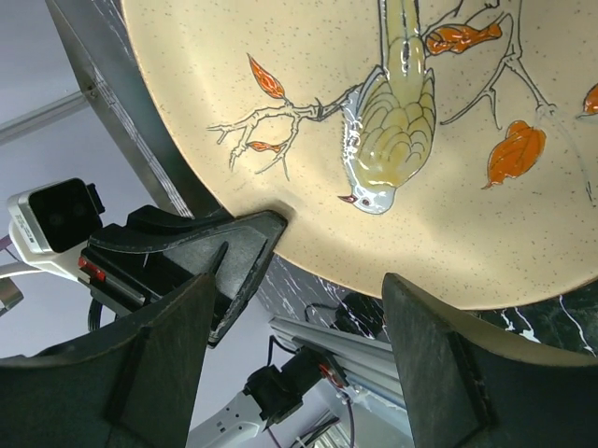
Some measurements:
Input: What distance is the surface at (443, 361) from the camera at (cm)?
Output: 8.6 centimeters or so.
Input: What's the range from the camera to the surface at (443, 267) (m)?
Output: About 0.162 meters.
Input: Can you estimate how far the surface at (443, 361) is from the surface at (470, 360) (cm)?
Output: Just about 1.5 centimeters.
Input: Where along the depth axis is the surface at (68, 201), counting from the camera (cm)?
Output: 24.4 centimeters, roughly.
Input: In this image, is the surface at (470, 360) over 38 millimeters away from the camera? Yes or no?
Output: yes
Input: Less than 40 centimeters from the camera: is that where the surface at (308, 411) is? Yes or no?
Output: no
